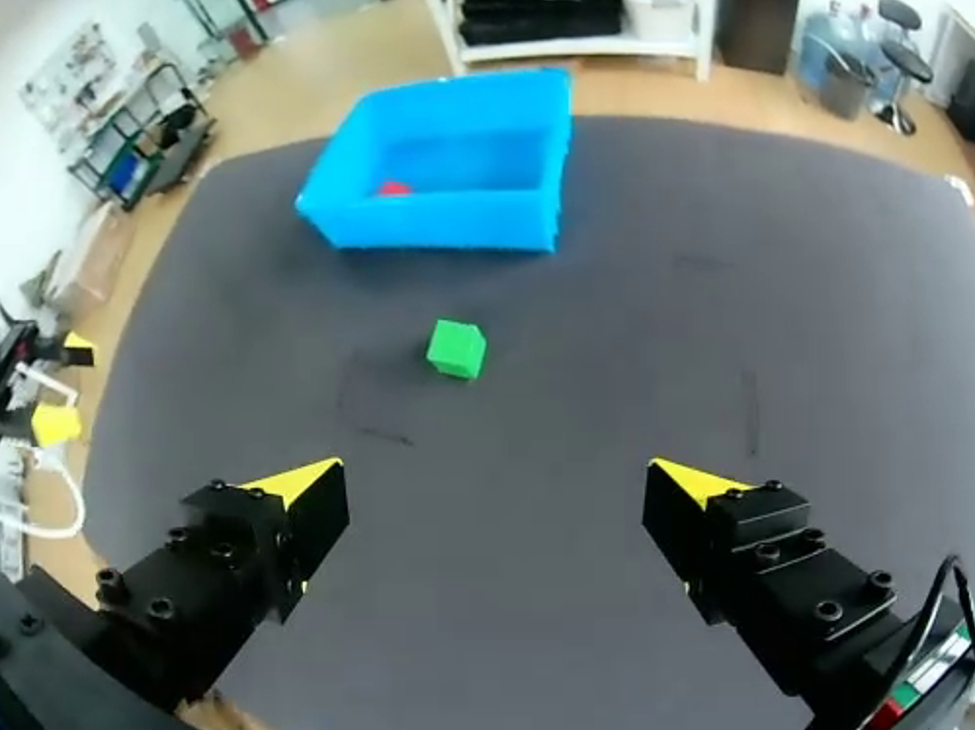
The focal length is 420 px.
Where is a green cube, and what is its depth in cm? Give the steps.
Position in the image: (456, 352)
Opposite edges: (430, 345), (483, 354)
Size in pixels = √((483 - 430)² + (354 - 345)²) = 54 px
Physical size ≈ 3.7 cm
Depth = focal length × physical size / size in pixels = 420 × 3.7 / 54 = 28.8 cm
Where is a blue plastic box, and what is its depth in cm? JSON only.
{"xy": [477, 143], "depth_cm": 40.7}
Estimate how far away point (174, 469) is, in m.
0.314
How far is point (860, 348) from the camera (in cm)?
23.7
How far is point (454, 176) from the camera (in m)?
0.392
